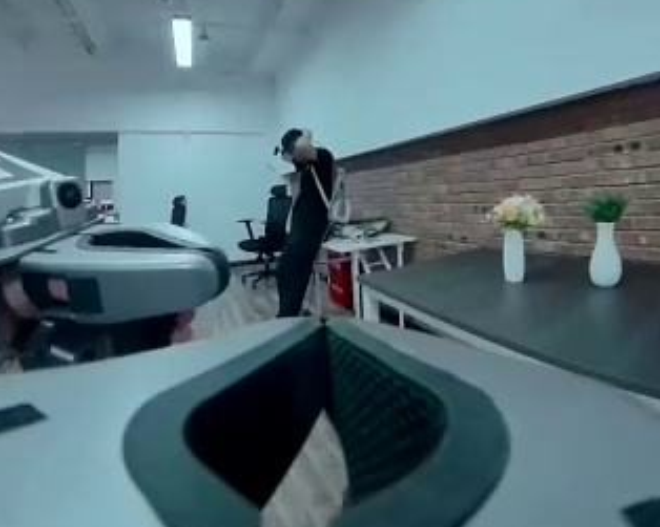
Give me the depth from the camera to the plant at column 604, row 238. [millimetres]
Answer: 845 millimetres.
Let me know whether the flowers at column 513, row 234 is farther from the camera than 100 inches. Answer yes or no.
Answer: No.
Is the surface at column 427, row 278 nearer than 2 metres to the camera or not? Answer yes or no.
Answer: Yes.
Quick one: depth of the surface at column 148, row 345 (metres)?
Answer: 0.197 metres.
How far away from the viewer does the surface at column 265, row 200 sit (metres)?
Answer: 4.654 metres.
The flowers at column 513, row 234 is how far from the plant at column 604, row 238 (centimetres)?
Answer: 30.3 centimetres.
